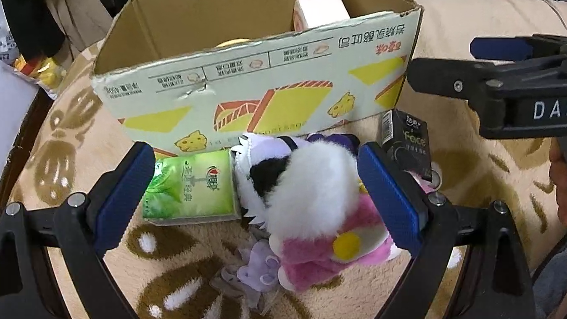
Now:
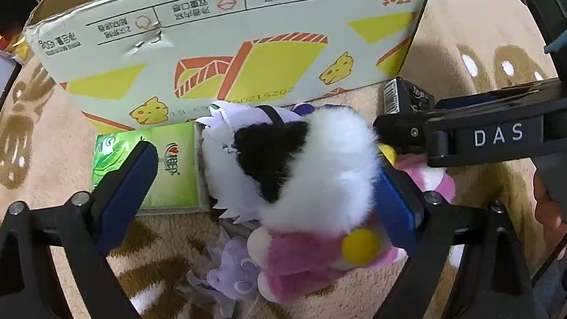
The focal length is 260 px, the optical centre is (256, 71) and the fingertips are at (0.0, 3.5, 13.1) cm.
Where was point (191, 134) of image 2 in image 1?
[226, 159]
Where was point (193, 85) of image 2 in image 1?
[229, 121]
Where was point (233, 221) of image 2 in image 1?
[260, 226]
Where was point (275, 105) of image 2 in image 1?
[292, 135]
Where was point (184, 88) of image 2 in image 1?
[221, 123]
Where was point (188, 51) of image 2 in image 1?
[226, 97]
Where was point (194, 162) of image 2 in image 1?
[230, 180]
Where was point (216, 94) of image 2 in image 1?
[246, 127]
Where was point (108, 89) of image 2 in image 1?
[158, 125]
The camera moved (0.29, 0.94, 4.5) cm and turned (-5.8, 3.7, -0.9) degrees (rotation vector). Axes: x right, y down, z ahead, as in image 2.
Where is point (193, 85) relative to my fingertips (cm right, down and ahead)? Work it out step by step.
Same point in image 1: (229, 121)
Lens distortion: small
Corrected for the turn = (229, 121) rotated by (5.8, -3.7, 0.9) degrees = (212, 94)
Shift in x = 212 − 193 = 19 px
Pixels from centre = 212 − 256 = -44 px
Depth = (focal length × move right − pixels from centre × move ahead) ÷ shift = (260 × 0.29 − (-44) × 4.5) ÷ 19 = (75.4 − (-198)) ÷ 19 = 273.4 ÷ 19 = 14.4 cm
Right of the camera = (x − centre x) × depth ÷ focal length = (193 − 256) × 14.4 ÷ 260 = -3.5 cm
Down from the camera = (y − centre y) × depth ÷ focal length = (85 − 71) × 14.4 ÷ 260 = 0.8 cm
Offset = (right, down, depth) − fingertips = (-3.5, 0.8, 14.4) − (0.0, 3.5, 13.1) = (-3.5, -2.7, 1.3) cm
Between the fingers? no
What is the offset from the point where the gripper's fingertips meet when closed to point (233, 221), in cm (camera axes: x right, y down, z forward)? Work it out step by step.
Same point in image 1: (260, 226)
Lens distortion: too large to triangulate
Depth ≈ 13.8 cm
Right of the camera ≈ -1.4 cm
Down from the camera ≈ 9.0 cm
Offset = (right, down, depth) − fingertips = (-1.4, 9.0, 13.8) − (0.0, 3.5, 13.1) = (-1.4, 5.5, 0.7) cm
Between the fingers? no
